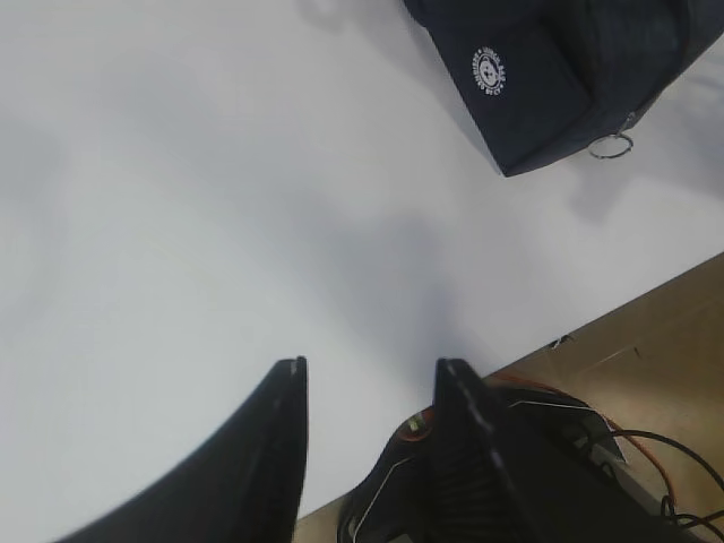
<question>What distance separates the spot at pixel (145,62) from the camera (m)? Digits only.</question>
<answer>0.411</answer>
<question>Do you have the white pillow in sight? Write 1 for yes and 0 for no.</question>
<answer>0</answer>
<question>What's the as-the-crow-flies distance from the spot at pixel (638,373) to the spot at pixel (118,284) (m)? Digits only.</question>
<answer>1.064</answer>
